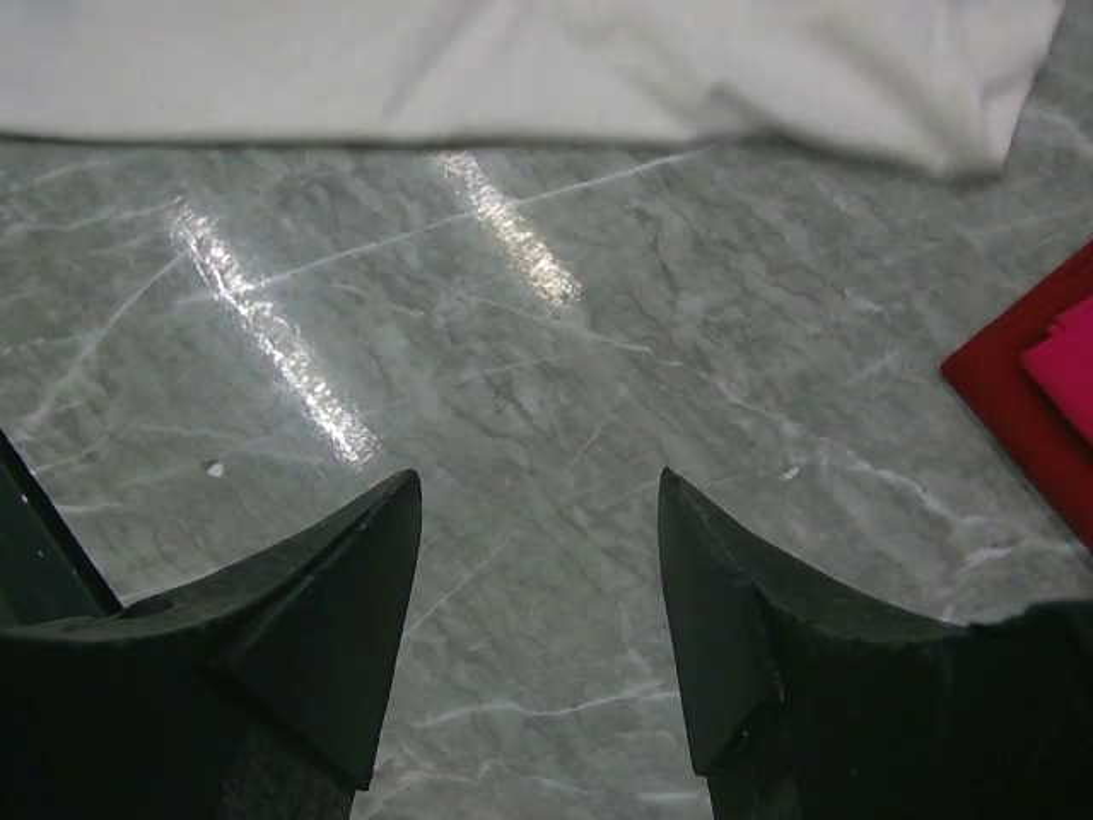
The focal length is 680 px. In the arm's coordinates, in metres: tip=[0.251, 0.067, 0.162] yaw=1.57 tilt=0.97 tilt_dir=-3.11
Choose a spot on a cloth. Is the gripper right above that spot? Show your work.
Cloth: at (919, 84)
Going straight down, the gripper lands at: (566, 479)
Gap right in the picture ≈ 0.163 m
Gap up in the picture ≈ 0.182 m
Picture right, in the arm's axes = (cos(yaw), sin(yaw)) = (cos(1.57), sin(1.57)) = (0.001, 1.000)
Picture up, in the arm's axes = (-sin(yaw), cos(yaw)) = (-1.000, 0.001)
Move = gap right × picture right + gap up × picture up = 0.163 × (0.001, 1.000) + 0.182 × (-1.000, 0.001) = (-0.182, 0.163) m
Target = tip + move = (0.251, 0.067) + (-0.182, 0.163) = (0.069, 0.230) m
Length of the move = √((-0.182)² + 0.163²) = 0.244 m
Lined up (within 0.02 m)? 0.244 ≥ 0.02, so no
